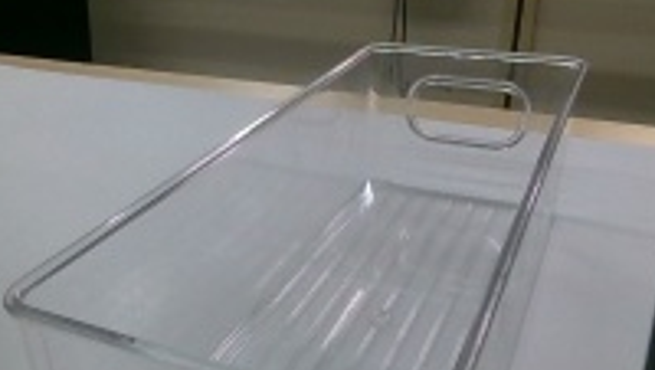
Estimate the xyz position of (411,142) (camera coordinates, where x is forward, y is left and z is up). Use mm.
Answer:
(365, -40, 21)

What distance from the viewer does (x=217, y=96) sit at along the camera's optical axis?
51.9 centimetres

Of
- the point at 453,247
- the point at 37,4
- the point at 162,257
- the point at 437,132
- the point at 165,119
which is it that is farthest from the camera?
the point at 37,4

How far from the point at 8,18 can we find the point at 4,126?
108.8 cm

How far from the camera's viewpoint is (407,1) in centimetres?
156.3

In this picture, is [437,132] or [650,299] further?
[437,132]

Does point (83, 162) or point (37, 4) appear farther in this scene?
point (37, 4)

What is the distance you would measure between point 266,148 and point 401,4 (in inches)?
53.77

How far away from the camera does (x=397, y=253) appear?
317 mm

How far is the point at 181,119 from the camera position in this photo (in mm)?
479

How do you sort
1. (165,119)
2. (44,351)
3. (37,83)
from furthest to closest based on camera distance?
(37,83) > (165,119) > (44,351)

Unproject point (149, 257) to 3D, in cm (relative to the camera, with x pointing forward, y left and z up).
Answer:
(19.6, 5.1, -2.0)

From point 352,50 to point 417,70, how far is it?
130.7 cm

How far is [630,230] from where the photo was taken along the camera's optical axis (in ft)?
1.108

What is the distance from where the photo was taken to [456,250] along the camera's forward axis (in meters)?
0.320

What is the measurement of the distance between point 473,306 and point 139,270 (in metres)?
0.143

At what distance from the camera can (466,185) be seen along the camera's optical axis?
0.365 meters

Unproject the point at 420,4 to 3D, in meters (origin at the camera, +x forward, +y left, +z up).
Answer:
(1.561, -0.189, 0.375)

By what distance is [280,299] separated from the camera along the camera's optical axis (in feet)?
0.929

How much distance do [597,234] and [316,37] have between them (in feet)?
4.492

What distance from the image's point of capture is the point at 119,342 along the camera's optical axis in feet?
0.440

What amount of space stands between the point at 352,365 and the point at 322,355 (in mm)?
11
